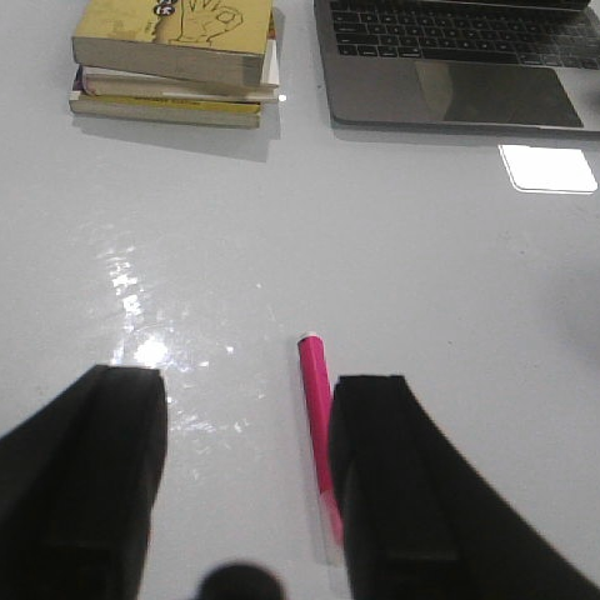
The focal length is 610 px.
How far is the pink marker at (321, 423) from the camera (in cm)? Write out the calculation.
Real span ≈ 11.7 cm
Edges: (309, 335), (338, 546)
Span in the image = sqrt((338 - 309)^2 + (546 - 335)^2) = 213 px
Depth = focal length * real span / span in the image = 610 * 11.7 / 213 = 33.5 cm
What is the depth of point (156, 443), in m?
0.107
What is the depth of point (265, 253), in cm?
43.1
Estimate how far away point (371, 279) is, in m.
0.425
